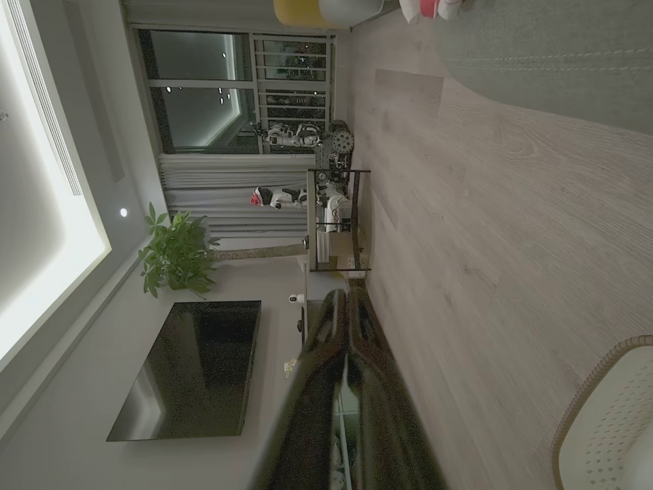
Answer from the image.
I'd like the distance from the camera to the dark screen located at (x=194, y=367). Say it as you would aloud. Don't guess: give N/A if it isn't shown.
Two hundred fifty-six centimetres
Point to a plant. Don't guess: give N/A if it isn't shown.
(x=178, y=255)
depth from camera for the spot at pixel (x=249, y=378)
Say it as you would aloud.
Two hundred forty-three centimetres
